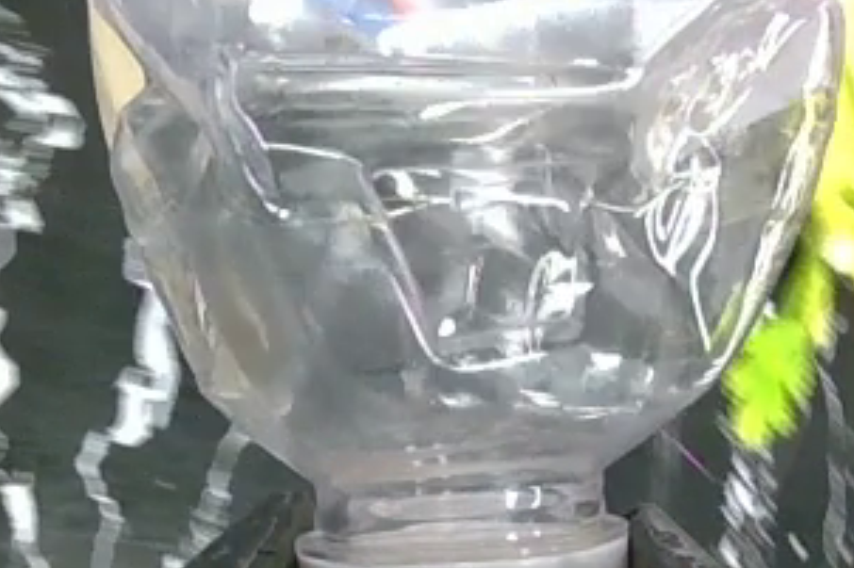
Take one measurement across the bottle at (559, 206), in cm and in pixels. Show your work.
Physical size ≈ 7.5 cm
Edge pixels: (125, 214), (807, 202)
Size in pixels = sqrt((807 - 125)^2 + (214 - 202)^2) = 682 px
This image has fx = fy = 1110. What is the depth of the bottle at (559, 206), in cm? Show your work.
Distance = focal length * physical size / size in pixels = 1110 * 7.5 / 682 = 12.2 cm
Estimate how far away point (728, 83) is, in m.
0.12
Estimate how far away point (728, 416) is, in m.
0.45
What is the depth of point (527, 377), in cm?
11.5
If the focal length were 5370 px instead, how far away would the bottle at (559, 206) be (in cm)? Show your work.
Distance = focal length * physical size / size in pixels = 5370 * 7.5 / 682 = 59.1 cm
